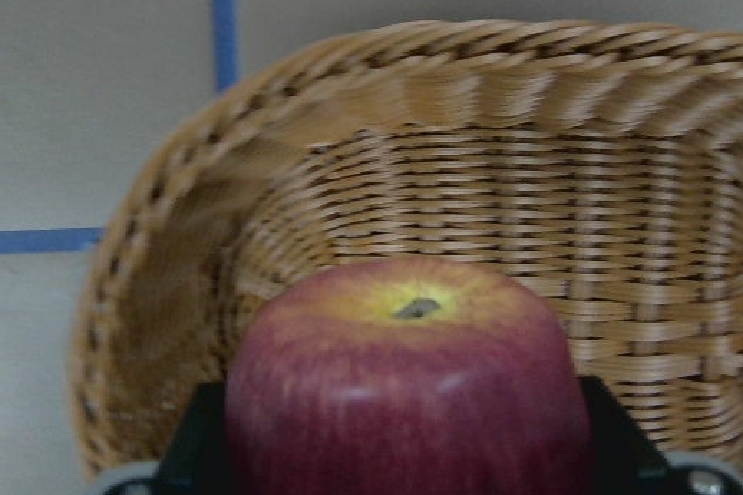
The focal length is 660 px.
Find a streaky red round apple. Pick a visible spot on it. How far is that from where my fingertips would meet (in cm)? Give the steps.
Where the fingertips would meet: pixel (396, 408), depth ≈ 16.0 cm
Streaky red round apple: pixel (398, 382), depth ≈ 11.9 cm
Ahead = object depth - fingertip depth = 11.9 - 16.0 = -4.1 cm
Right of the fingertips ≈ -0.2 cm
Down from the fingertips ≈ -2.0 cm
Total distance = sqrt(ahead^2 + right^2 + down^2) = sqrt((-4.1)^2 + (-0.2)^2 + (-2.0)^2) = 4.6 cm
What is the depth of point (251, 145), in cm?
22.6
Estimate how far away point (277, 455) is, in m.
0.121
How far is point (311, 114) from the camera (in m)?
0.229
